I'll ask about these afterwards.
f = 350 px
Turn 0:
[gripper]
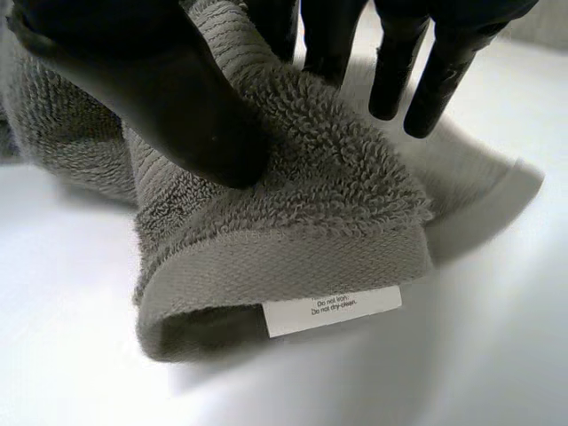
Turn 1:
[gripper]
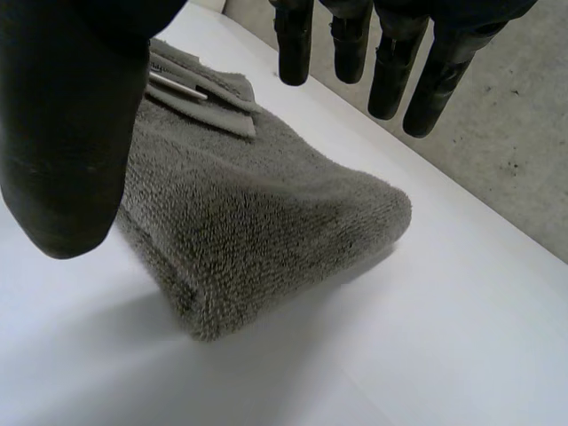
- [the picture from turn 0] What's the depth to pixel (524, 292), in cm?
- Pixel (524, 292) has a depth from the camera of 23.2 cm.
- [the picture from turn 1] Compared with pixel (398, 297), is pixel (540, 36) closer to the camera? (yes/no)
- no
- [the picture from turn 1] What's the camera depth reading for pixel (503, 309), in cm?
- In camera coordinates, pixel (503, 309) has a depth of 37.1 cm.
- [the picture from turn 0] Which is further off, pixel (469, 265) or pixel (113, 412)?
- Between pixel (469, 265) and pixel (113, 412), the greater distance from the camera belongs to pixel (469, 265).
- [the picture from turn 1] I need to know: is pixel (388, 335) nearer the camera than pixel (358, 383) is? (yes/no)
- no
